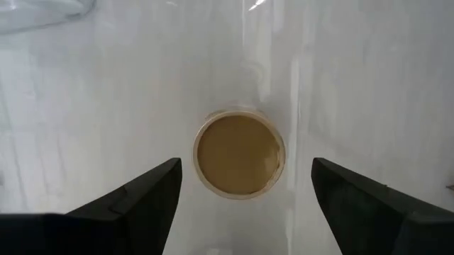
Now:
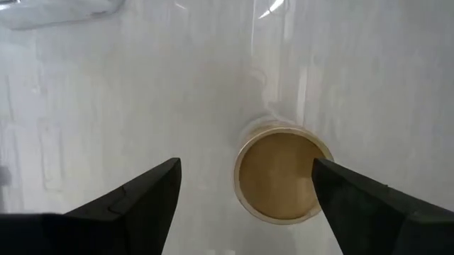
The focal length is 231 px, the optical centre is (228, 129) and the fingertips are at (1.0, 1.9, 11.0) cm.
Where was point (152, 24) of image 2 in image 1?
[125, 22]
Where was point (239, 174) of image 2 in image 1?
[197, 155]
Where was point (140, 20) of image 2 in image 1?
[114, 18]
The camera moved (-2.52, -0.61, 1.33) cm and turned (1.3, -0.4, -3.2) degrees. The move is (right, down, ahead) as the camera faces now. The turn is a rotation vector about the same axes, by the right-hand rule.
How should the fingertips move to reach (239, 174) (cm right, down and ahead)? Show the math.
In image 1: (197, 155)
Lens distortion: small
With the camera's turn undone = (197, 155) rotated by (-1.3, 0.4, 3.2) degrees = (197, 159)
Parallax in x = 197 - 239 = -42 px
Pixels from centre = 197 - 228 = -31 px
Depth = (focal length · move right - pixels from centre · move ahead) / parallax = (231 · (-2.52) - (-31) · 1.33) / (-42) = (-582.12 - (-41.23)) / (-42) = -540.89 / (-42) = 12.9 cm
Right of the camera = (x - centre x) · depth / focal length = (239 - 228) · 12.9 / 231 = 0.6 cm
Down from the camera = (y - centre y) · depth / focal length = (174 - 129) · 12.9 / 231 = 2.5 cm
From the fingertips = (right, down, depth) - fingertips = (0.6, 2.5, 12.9) - (1.0, 1.9, 11.0) = (-0.4, 0.6, 1.9) cm
Between the fingers? no
